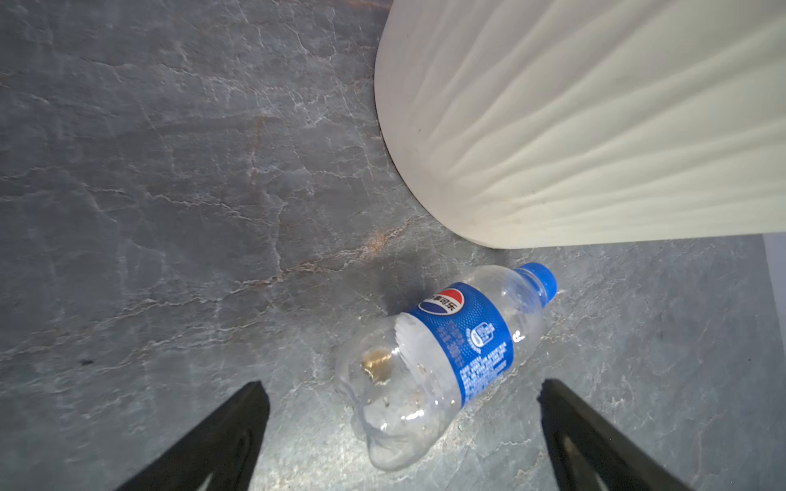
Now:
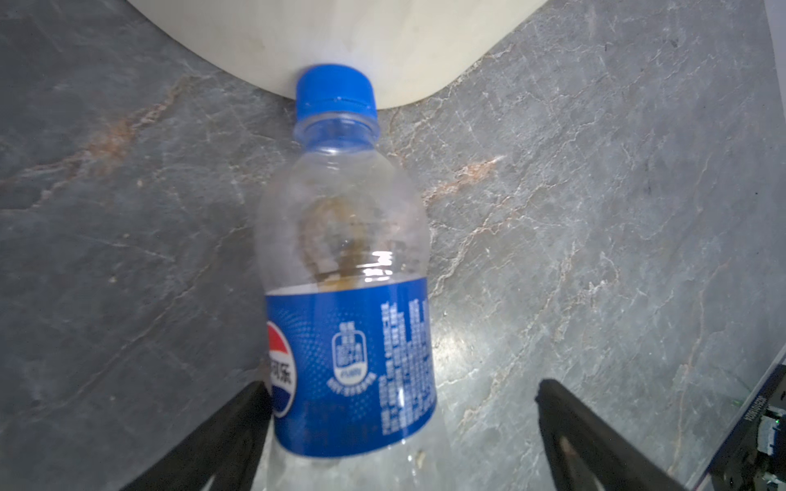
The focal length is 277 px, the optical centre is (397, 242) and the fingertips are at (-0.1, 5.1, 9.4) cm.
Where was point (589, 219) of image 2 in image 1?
[616, 348]
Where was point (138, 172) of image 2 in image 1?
[383, 262]
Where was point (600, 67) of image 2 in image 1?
[632, 242]
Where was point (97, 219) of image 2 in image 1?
[361, 283]
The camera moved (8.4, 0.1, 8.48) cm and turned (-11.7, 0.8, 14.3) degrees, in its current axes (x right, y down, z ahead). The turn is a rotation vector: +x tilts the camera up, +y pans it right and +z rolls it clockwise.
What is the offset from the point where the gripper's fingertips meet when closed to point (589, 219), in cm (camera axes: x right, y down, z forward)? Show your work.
Same point in image 1: (616, 348)
Lens distortion: small
Corrected for the turn = (616, 348) rotated by (11.7, -0.8, -14.3) degrees = (614, 234)
Shift in x = 614 - 589 = 25 px
Pixels from centre = 614 - 397 = 217 px
Depth = (focal length * move right - pixels from centre * move ahead) / shift = (277 * 8.4 - 217 * 8.48) / 25 = (2326.8 - 1840.16) / 25 = 486.64 / 25 = 19.5 cm
Right of the camera = (x - centre x) * depth / focal length = (589 - 397) * 19.5 / 277 = 13.5 cm
Down from the camera = (y - centre y) * depth / focal length = (219 - 242) * 19.5 / 277 = -1.6 cm
Offset = (right, down, depth) - fingertips = (13.5, -1.6, 19.5) - (-0.1, 5.1, 9.4) = (13.6, -6.7, 10.1) cm
Is that point where the fingertips would close? no
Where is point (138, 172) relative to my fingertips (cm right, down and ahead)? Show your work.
Same point in image 1: (383, 262)
Lens distortion: small
Corrected for the turn = (383, 262) rotated by (11.7, -0.8, -14.3) degrees = (377, 209)
Shift in x = 377 - 138 = 239 px
Pixels from centre = 377 - 397 = -20 px
Depth = (focal length * move right - pixels from centre * move ahead) / shift = (277 * 8.4 - (-20) * 8.48) / 239 = (2326.8 - (-169.6)) / 239 = 2496.4 / 239 = 10.4 cm
Right of the camera ~ -9.8 cm
Down from the camera ~ -2.5 cm
Offset = (right, down, depth) - fingertips = (-9.8, -2.5, 10.4) - (-0.1, 5.1, 9.4) = (-9.7, -7.6, 1.0) cm
Is that point where the fingertips would close? no
